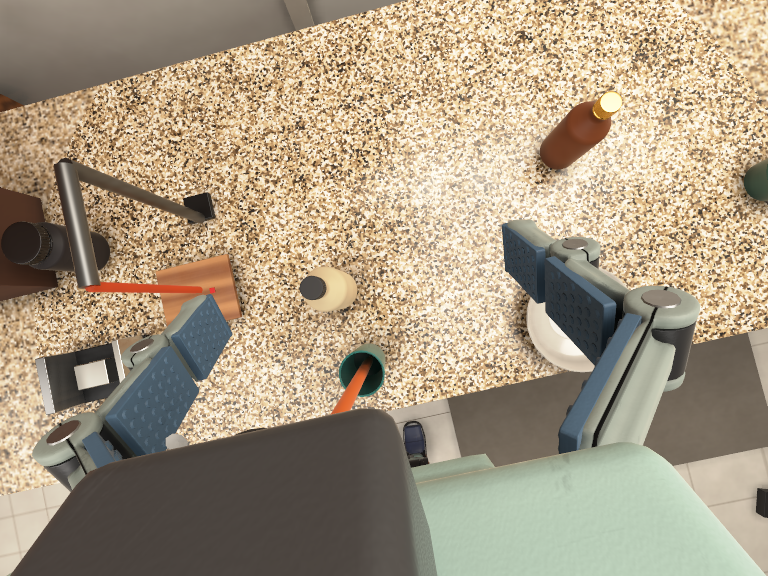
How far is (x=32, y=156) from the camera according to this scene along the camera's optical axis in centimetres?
70.6

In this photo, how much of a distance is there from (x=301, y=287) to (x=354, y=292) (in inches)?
6.56

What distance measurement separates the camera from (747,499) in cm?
146.2

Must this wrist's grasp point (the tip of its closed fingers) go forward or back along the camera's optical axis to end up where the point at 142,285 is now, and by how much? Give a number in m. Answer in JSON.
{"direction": "forward", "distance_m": 0.302}

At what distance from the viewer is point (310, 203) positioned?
0.673 meters

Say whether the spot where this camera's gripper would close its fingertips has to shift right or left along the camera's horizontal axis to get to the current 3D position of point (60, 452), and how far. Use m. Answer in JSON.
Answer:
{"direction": "left", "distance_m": 0.075}

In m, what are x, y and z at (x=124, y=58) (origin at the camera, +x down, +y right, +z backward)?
(-0.716, -0.810, -1.116)

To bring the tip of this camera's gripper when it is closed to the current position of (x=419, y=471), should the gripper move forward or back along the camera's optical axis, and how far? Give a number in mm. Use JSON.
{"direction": "back", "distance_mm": 117}

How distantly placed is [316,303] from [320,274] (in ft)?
0.142

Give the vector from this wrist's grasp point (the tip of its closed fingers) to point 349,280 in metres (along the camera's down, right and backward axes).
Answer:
(-0.009, -0.045, -0.415)

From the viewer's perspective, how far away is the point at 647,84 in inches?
25.36

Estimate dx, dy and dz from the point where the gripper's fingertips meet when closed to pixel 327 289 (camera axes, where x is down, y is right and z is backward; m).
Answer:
(0.005, -0.068, -0.333)

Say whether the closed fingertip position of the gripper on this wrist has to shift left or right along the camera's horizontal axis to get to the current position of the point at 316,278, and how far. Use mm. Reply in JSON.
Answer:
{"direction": "left", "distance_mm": 77}

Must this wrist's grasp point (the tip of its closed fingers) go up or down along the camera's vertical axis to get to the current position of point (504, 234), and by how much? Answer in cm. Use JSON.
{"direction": "up", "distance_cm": 2.1}

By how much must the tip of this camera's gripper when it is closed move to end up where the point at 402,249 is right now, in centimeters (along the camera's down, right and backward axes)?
(-6.8, 4.6, -49.0)

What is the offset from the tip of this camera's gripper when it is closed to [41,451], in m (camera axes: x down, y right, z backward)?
(0.047, -0.081, 0.075)

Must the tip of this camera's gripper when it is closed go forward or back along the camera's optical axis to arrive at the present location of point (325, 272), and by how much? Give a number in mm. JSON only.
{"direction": "forward", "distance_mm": 358}

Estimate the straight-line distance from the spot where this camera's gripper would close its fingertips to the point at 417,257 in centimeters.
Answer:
49.6

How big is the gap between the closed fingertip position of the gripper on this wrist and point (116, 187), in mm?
466

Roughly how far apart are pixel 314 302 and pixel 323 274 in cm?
4.4
